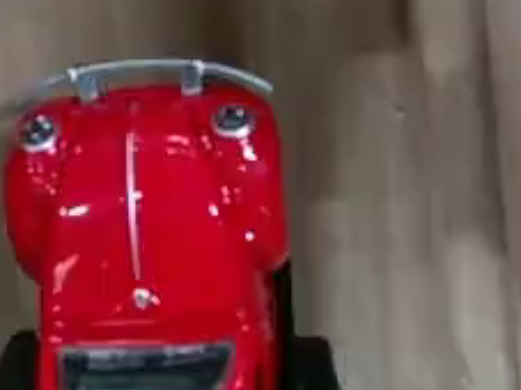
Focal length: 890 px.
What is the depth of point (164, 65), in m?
0.148
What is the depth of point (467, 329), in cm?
16.2
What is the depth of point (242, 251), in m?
0.131
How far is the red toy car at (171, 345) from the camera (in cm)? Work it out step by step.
Physical size ≈ 3.3 cm
Edge pixels: (42, 345), (276, 345)
Apparent size = 276 − 42 = 234 px
Distance from the camera = focal length × physical size / apparent size = 890 × 3.3 / 234 = 12.6 cm
